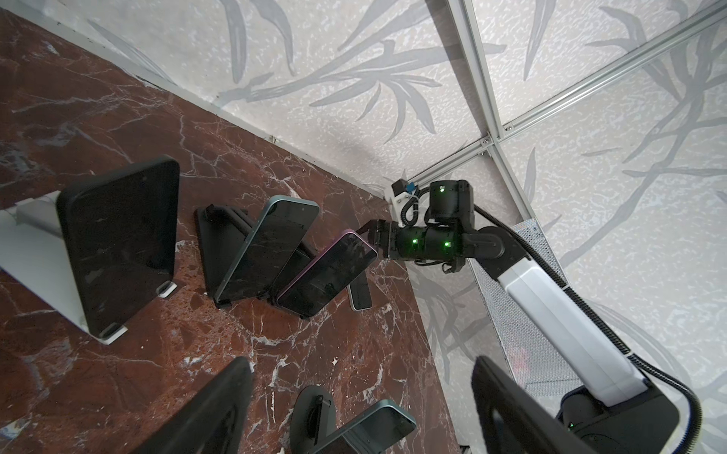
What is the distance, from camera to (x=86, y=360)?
0.696ft

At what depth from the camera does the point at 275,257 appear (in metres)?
0.309

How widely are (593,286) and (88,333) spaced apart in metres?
0.876

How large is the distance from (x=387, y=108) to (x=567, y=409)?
22.90 inches

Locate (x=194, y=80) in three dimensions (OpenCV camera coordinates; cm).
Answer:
(-26.8, -21.9, 40.7)

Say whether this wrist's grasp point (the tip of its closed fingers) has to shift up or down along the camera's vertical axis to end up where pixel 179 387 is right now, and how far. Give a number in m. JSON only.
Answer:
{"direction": "down", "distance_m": 0.100}

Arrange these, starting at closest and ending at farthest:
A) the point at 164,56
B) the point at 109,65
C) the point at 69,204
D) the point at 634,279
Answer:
the point at 69,204
the point at 109,65
the point at 164,56
the point at 634,279

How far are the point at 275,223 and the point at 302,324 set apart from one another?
20.4 centimetres

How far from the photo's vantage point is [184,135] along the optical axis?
363mm

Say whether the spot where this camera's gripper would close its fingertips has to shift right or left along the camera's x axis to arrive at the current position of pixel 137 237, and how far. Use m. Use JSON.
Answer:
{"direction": "left", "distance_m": 0.167}

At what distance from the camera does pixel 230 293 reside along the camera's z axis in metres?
0.298

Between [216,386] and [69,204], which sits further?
[69,204]

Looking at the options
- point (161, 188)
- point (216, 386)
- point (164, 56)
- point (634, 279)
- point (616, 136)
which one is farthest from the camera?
point (616, 136)

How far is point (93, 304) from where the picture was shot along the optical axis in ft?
0.605

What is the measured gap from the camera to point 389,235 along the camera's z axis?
45.8cm

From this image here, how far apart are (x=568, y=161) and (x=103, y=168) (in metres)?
0.911

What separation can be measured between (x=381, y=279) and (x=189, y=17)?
57.6 cm

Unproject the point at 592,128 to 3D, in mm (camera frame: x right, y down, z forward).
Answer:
(585, -233, 647)

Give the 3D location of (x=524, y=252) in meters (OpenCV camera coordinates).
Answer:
(0.226, 0.034, 0.354)

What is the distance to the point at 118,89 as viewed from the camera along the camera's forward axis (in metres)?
0.313

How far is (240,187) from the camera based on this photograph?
40.7cm

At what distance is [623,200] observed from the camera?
59.6 cm

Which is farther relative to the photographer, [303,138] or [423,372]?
[423,372]

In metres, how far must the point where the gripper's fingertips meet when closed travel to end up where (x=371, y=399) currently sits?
0.446

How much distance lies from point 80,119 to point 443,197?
46.2cm

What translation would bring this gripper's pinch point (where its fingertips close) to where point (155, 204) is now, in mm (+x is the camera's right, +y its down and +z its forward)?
(-152, -66, 94)

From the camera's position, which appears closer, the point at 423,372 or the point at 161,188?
the point at 161,188
